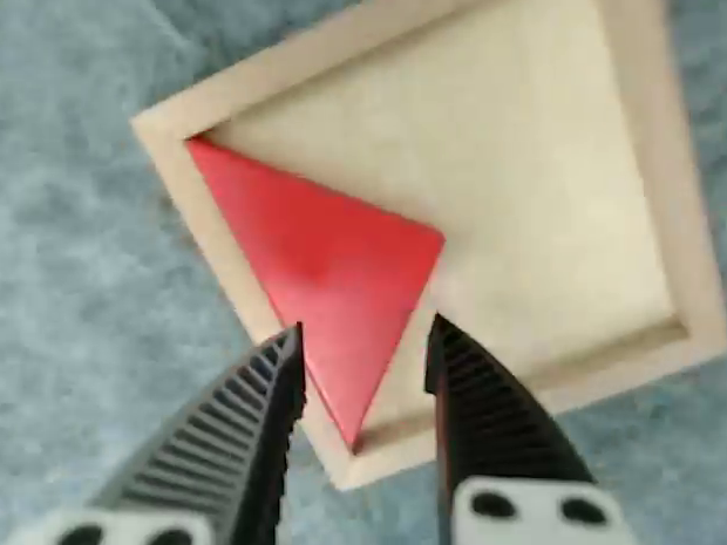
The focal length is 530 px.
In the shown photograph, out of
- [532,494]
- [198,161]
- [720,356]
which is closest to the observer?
[532,494]

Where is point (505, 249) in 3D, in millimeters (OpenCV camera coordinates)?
(39, -6, 145)

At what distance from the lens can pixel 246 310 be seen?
14.4cm

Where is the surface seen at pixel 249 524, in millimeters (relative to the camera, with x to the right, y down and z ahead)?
(-17, 37, 78)

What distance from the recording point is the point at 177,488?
0.262 feet

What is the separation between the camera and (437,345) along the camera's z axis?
116 mm

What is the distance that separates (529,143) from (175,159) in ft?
0.292

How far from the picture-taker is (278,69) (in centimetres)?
12.5

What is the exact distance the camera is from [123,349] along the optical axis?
0.505 feet

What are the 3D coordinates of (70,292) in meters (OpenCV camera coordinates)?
(-0.082, 0.006, 0.148)

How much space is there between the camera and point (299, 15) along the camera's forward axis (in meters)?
0.126

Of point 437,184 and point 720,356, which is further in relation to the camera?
point 720,356

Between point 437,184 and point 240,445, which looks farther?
point 437,184

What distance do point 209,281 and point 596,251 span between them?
0.107m

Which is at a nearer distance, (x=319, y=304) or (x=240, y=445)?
(x=240, y=445)

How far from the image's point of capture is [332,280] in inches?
5.55

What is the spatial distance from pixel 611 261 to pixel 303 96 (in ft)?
0.307

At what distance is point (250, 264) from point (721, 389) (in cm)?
14.5

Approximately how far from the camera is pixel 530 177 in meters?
0.138

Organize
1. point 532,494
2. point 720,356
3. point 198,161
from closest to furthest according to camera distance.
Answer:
point 532,494, point 198,161, point 720,356

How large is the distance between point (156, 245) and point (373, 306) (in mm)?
61

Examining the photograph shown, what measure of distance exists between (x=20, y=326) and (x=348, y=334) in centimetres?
9.4

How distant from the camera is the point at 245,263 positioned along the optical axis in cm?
14.1
